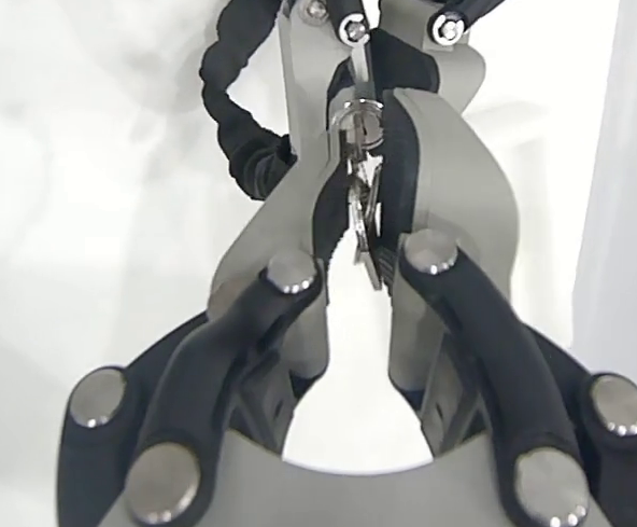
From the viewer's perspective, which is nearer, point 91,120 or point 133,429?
point 133,429

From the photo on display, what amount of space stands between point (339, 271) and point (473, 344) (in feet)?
1.30

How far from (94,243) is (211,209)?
85 mm

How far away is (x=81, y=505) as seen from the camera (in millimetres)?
73

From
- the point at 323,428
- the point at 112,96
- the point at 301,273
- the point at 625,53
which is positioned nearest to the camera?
the point at 301,273

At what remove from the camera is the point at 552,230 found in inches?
18.37

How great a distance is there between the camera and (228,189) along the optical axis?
412 mm

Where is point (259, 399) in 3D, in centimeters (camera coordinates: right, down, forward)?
(-0.9, 2.0, 8.8)

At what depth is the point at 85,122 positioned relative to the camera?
36.1 cm

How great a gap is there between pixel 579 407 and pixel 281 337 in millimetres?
45

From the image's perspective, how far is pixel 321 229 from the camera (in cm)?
10.7

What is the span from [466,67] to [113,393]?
12.6 cm

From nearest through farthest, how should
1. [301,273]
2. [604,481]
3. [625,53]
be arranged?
[604,481], [301,273], [625,53]

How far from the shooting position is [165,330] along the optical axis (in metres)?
0.45

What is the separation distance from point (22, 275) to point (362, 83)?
34.0 cm

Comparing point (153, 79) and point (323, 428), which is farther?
point (323, 428)

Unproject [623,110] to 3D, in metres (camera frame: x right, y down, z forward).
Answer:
(0.816, -0.390, 1.256)

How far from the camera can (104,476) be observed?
75mm

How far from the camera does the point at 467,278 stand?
8.6 cm

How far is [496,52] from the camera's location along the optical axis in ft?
1.38

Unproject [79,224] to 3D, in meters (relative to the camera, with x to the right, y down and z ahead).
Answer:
(-0.174, -0.029, 0.393)

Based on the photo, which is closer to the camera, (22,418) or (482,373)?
(482,373)
